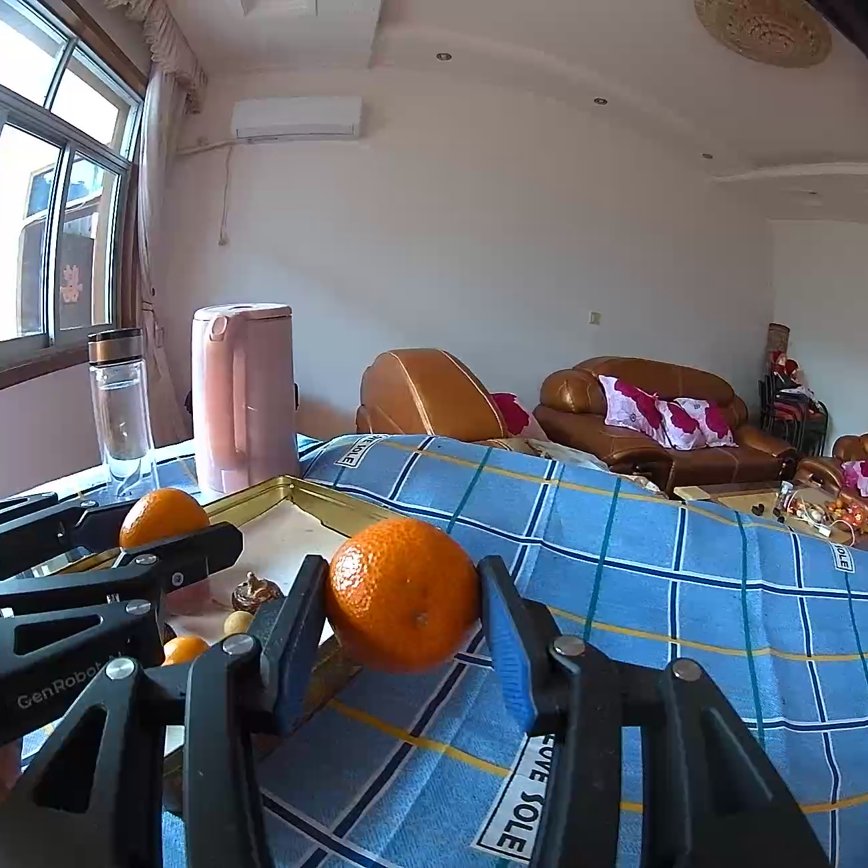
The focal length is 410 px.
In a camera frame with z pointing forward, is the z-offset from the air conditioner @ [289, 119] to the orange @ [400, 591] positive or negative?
negative
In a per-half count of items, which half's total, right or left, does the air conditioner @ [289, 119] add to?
left
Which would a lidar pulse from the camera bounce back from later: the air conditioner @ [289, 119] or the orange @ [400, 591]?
the air conditioner
